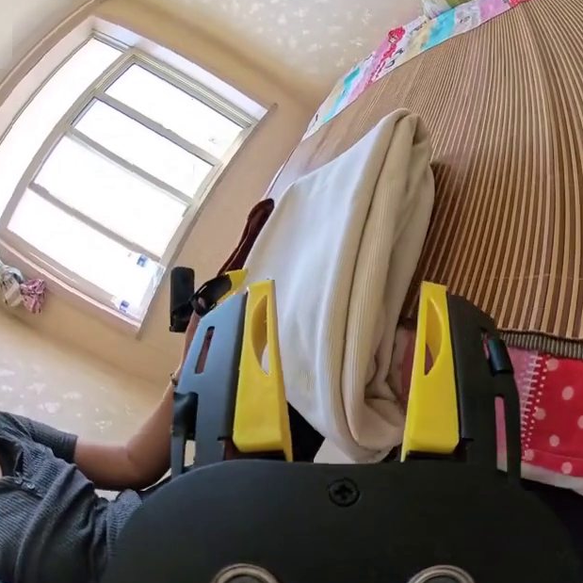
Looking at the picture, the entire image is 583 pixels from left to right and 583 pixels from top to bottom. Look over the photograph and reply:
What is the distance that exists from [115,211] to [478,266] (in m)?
3.047

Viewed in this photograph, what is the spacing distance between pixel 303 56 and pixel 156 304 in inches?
104.46

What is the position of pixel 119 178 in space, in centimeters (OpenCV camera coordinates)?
(-184.8, -114.1, 233.9)

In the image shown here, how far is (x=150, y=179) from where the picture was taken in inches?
95.45

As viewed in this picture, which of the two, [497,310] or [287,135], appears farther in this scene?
[287,135]

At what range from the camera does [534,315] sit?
0.170m

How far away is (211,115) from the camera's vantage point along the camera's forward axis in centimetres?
249.3

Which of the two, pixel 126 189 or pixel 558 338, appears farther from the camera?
pixel 126 189

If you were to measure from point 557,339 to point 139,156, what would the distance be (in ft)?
10.686

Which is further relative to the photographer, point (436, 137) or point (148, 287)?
point (148, 287)

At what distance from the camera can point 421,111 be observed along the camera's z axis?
508mm

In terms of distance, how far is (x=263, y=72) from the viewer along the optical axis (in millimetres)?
2219

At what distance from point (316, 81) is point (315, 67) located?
0.538 ft

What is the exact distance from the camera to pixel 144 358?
240.9 centimetres

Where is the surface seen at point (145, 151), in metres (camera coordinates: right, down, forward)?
(-1.613, -1.451, 2.394)

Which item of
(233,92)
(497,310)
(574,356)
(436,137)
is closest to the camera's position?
(574,356)

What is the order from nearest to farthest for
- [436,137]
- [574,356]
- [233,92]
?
[574,356] < [436,137] < [233,92]

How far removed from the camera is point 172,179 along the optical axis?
8.274ft

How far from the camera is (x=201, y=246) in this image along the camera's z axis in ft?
7.927

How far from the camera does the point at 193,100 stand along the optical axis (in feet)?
7.905

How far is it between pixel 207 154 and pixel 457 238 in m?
2.870

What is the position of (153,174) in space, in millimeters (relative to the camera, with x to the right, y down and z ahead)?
(-1492, -1189, 2451)

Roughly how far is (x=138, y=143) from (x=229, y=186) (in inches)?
47.68
